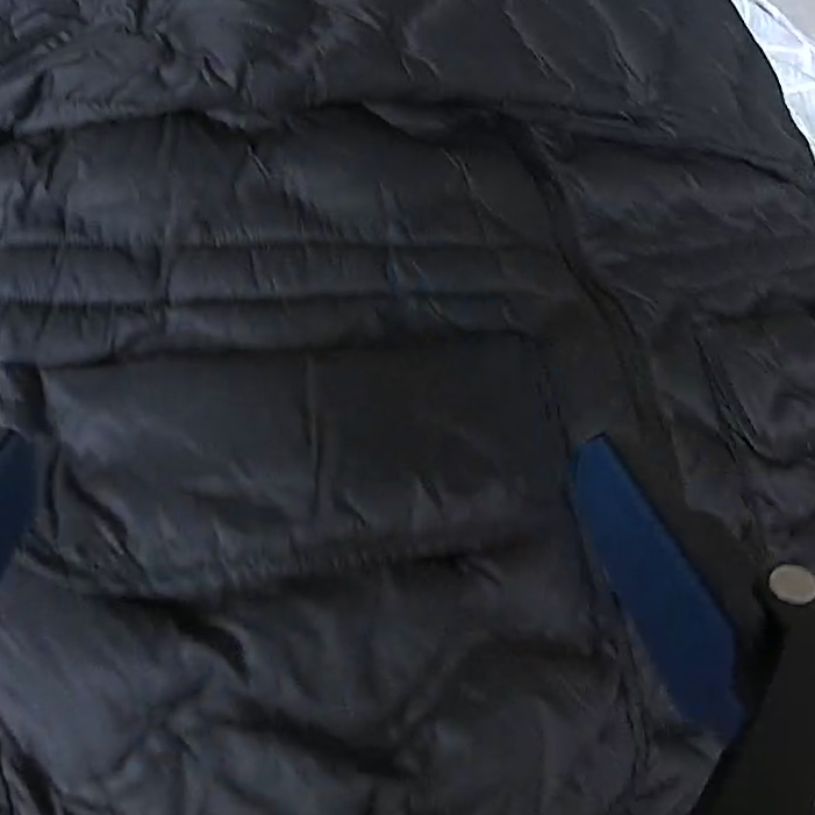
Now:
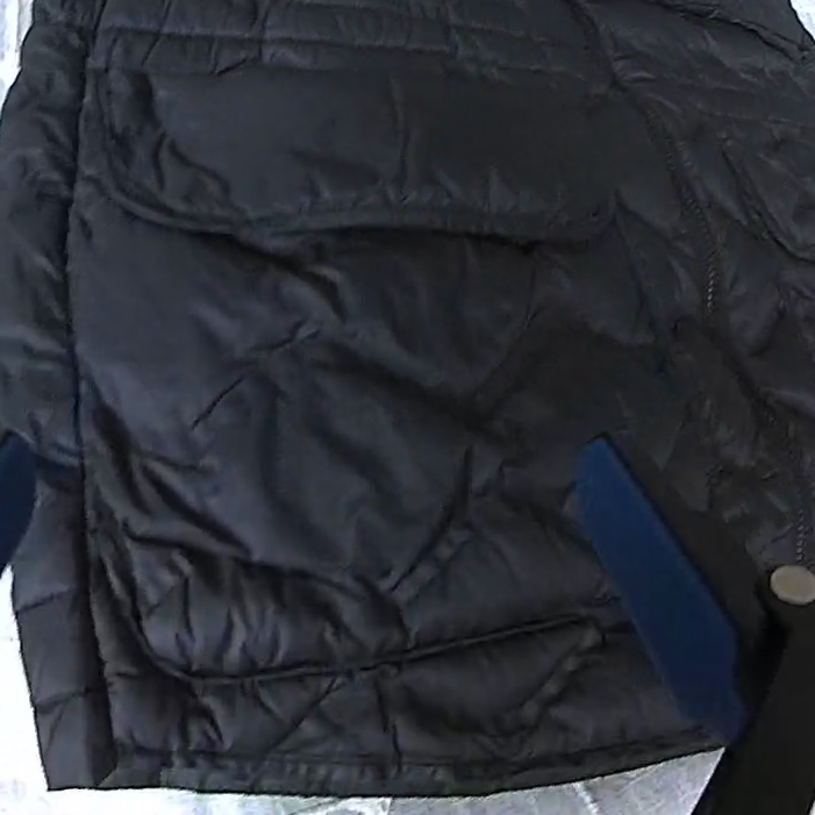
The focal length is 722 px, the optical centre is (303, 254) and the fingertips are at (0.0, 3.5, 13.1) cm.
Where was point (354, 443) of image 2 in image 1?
[257, 793]
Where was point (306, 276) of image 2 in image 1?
[207, 634]
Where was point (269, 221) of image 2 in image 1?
[167, 575]
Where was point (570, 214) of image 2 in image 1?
[506, 512]
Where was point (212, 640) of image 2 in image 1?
out of view
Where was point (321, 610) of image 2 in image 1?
out of view
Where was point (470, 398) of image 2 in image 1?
[380, 732]
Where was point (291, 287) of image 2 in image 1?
[191, 650]
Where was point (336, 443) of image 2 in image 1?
[240, 792]
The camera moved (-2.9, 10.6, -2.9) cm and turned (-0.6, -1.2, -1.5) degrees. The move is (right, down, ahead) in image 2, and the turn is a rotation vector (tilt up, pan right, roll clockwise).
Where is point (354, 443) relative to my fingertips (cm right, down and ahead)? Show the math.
Same point in image 1: (257, 793)
Lens distortion: too large to triangulate
Estimated depth ≈ 20.5 cm
Right of the camera = (x - centre x) · depth / focal length = (354 - 303) · 20.5 / 722 = 1.4 cm
Down from the camera = (y - centre y) · depth / focal length = (443 - 254) · 20.5 / 722 = 5.4 cm
From the fingertips = (right, down, depth) - fingertips = (1.4, 5.4, 20.5) - (0.0, 3.5, 13.1) = (1.4, 1.9, 7.4) cm
Would the fingertips close on that exact spot? no
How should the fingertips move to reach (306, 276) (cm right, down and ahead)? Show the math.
Same point in image 1: (207, 634)
Lens distortion: too large to triangulate
Estimated depth ≈ 23.0 cm
Right of the camera = (x - centre x) · depth / focal length = (306 - 303) · 23.0 / 722 = 0.1 cm
Down from the camera = (y - centre y) · depth / focal length = (276 - 254) · 23.0 / 722 = 0.7 cm
From the fingertips = (right, down, depth) - fingertips = (0.1, 0.7, 23.0) - (0.0, 3.5, 13.1) = (0.1, -2.8, 9.9) cm
Would the fingertips close on that exact spot? no
